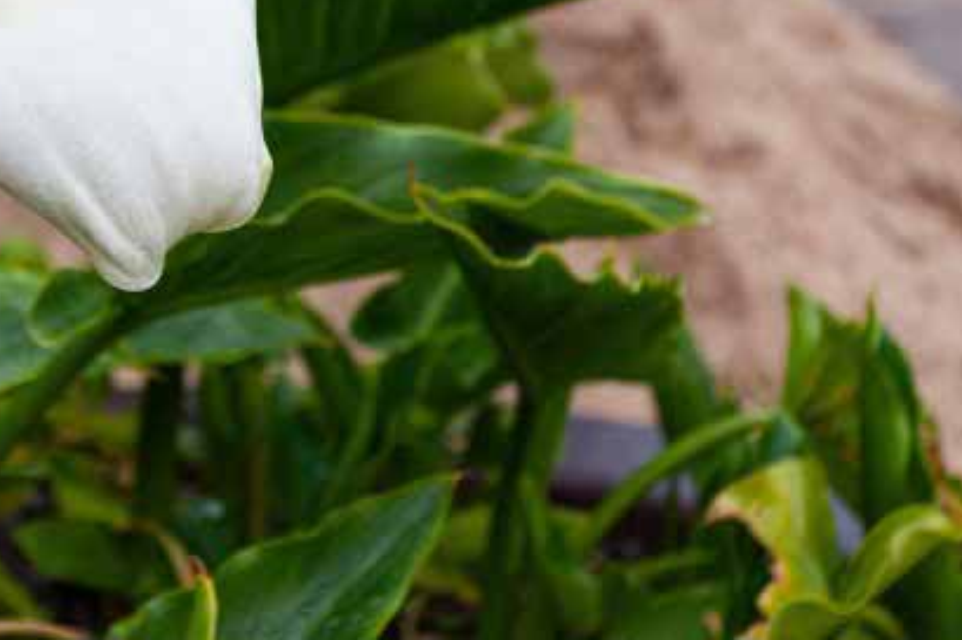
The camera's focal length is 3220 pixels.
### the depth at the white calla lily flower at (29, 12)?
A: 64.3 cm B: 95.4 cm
A

